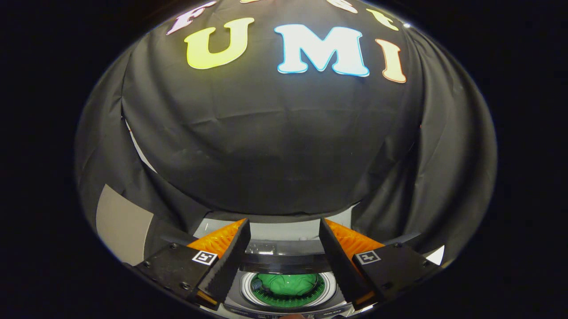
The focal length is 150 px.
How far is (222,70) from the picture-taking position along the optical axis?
43.1 cm

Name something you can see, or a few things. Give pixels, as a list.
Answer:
- small white top-loading washing machine (284, 301)

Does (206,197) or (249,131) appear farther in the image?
(206,197)

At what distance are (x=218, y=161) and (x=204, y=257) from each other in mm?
752

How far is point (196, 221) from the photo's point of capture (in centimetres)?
92.8

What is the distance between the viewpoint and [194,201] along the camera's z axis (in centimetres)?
92.8

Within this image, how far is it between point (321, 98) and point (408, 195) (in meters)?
0.776

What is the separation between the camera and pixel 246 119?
1.930ft

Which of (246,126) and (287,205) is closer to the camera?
(246,126)

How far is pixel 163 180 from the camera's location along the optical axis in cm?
71.5

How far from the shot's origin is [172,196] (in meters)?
0.761

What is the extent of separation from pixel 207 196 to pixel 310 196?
0.722 m

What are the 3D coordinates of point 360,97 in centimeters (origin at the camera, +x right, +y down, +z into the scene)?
(32.1, -34.8, 51.7)

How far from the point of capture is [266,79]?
477mm

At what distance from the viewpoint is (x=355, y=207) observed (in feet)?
3.625

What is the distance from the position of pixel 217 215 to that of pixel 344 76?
4.369 ft

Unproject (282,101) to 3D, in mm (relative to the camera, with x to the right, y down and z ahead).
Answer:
(-21, -302, 543)

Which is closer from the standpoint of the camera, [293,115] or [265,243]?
[265,243]
